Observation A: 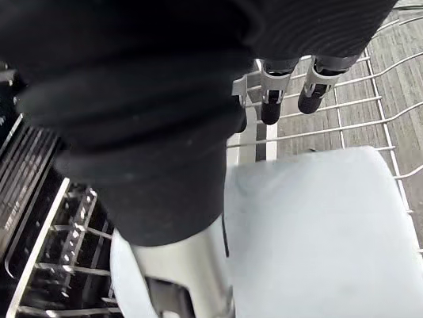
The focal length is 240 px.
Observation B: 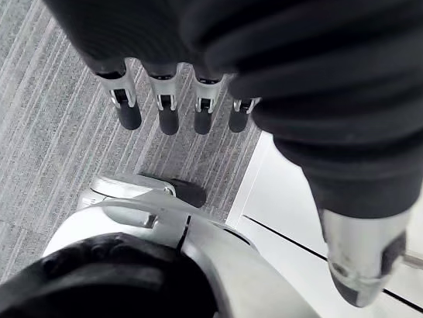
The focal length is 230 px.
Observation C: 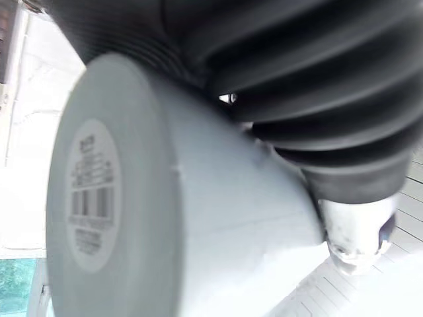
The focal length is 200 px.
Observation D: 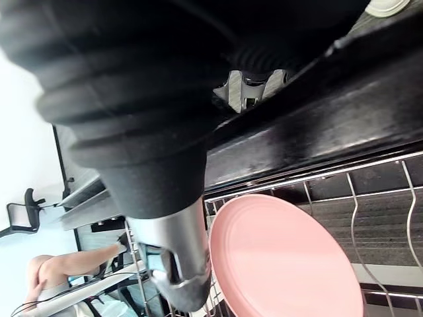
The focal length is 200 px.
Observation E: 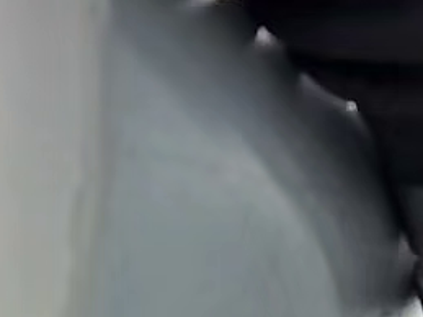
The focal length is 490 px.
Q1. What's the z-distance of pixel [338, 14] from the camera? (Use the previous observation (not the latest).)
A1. 0.115 metres.

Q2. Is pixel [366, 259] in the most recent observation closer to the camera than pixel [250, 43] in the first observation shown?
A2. No.

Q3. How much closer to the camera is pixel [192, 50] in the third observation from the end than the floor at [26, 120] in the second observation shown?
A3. 0.484 metres.

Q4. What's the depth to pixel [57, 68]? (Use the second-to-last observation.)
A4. 0.071 metres.

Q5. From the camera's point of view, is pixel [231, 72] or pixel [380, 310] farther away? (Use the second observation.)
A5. Pixel [380, 310].

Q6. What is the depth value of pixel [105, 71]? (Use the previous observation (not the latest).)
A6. 0.071 metres.

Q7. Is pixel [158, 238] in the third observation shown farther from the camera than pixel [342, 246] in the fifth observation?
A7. No.

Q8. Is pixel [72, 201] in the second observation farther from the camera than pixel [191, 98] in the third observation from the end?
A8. Yes.

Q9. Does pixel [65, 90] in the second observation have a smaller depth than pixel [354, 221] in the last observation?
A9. No.

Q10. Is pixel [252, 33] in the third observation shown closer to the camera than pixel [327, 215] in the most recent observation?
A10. Yes.

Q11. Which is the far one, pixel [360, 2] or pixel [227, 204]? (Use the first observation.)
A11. Pixel [227, 204].

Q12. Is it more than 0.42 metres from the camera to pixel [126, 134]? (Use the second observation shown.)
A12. Yes.

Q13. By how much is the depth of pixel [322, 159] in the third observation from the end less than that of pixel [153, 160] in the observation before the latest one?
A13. 0.023 metres.

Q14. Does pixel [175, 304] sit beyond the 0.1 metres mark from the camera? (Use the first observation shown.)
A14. No.

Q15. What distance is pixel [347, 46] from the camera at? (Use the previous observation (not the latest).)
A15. 0.063 metres.

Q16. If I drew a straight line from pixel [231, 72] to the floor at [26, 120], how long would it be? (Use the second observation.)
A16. 0.633 metres.

